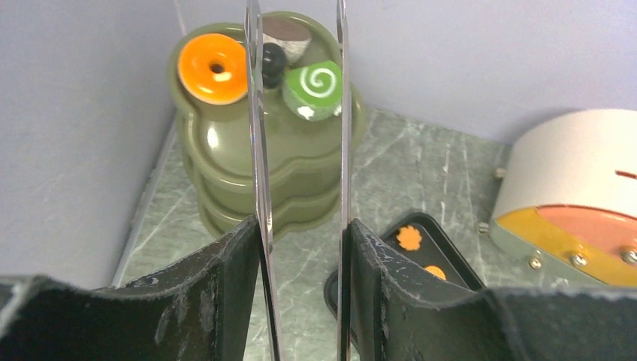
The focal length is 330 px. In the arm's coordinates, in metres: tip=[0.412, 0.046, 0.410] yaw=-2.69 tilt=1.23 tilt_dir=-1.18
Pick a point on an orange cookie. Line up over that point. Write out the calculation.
Orange cookie: at (211, 64)
Where the gripper would land: (270, 275)
Error right in the picture ≈ -0.076 m
Error up in the picture ≈ 0.171 m
Picture right, in the arm's axes = (cos(yaw), sin(yaw)) = (cos(-2.69), sin(-2.69)) = (-0.900, -0.436)
Picture up, in the arm's axes = (-sin(yaw), cos(yaw)) = (0.436, -0.900)
Move = error right × picture right + error up × picture up = -0.076 × (-0.900, -0.436) + 0.171 × (0.436, -0.900) = (0.143, -0.121) m
Goal = tip + move = (0.412, 0.046) + (0.143, -0.121) = (0.555, -0.075) m
Distance to move = √(0.143² + (-0.121)²) = 0.187 m
Lined up to begin with (within 0.02 m)? 0.187 ≥ 0.02, so no
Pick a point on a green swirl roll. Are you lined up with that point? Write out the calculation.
Green swirl roll: at (312, 83)
Where the gripper would land: (270, 275)
Error right in the picture ≈ 0.019 m
Error up in the picture ≈ 0.159 m
Picture right, in the arm's axes = (cos(yaw), sin(yaw)) = (cos(-2.69), sin(-2.69)) = (-0.900, -0.436)
Picture up, in the arm's axes = (-sin(yaw), cos(yaw)) = (0.436, -0.900)
Move = error right × picture right + error up × picture up = 0.019 × (-0.900, -0.436) + 0.159 × (0.436, -0.900) = (0.052, -0.151) m
Goal = tip + move = (0.412, 0.046) + (0.052, -0.151) = (0.464, -0.105) m
Distance to move = √(0.052² + (-0.151)²) = 0.160 m
Lined up (within 0.02 m)? 0.160 ≥ 0.02, so no
